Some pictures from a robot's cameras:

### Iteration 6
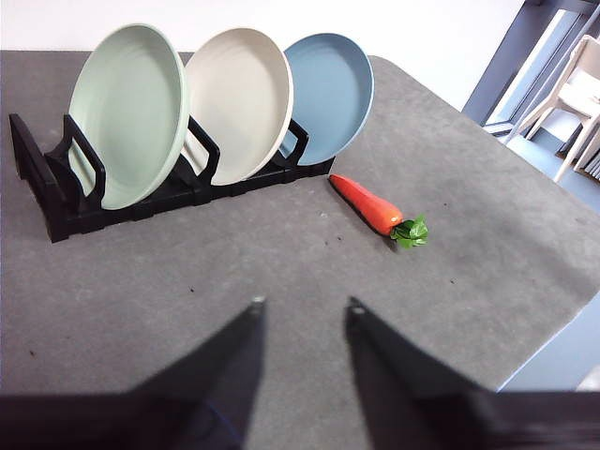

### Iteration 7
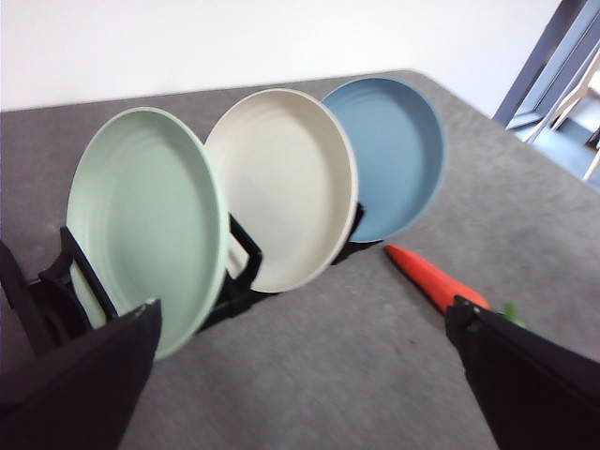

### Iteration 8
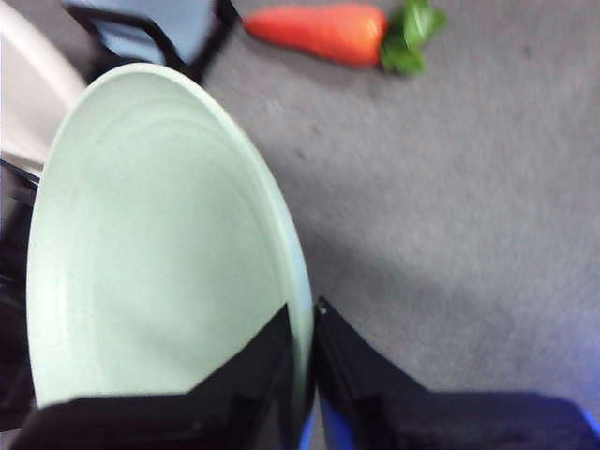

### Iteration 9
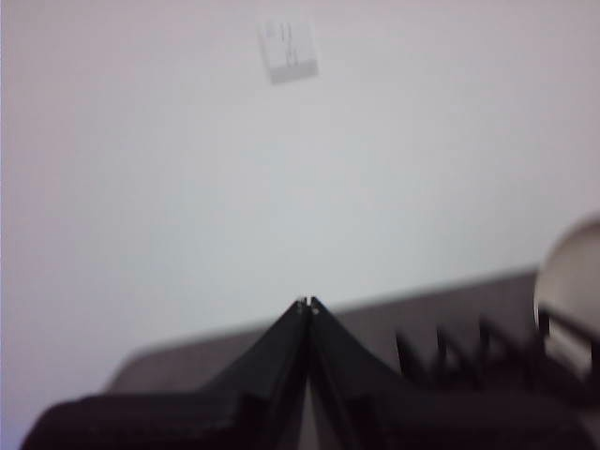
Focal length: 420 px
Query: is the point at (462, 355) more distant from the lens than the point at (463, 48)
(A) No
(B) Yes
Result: A
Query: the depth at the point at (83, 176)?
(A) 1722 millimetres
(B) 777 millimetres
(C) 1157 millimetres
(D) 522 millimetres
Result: B
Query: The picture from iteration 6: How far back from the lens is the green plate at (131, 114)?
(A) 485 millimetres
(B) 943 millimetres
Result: A
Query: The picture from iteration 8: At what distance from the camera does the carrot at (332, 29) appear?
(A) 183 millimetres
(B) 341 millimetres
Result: B
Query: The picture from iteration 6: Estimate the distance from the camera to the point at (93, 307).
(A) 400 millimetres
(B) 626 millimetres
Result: A
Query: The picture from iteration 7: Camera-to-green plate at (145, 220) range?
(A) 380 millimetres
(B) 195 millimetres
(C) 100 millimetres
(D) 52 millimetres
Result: A
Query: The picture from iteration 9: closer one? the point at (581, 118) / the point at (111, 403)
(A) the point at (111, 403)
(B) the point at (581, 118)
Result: A
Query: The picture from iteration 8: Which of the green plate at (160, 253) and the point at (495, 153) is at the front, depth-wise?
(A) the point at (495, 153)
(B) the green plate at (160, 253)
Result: B
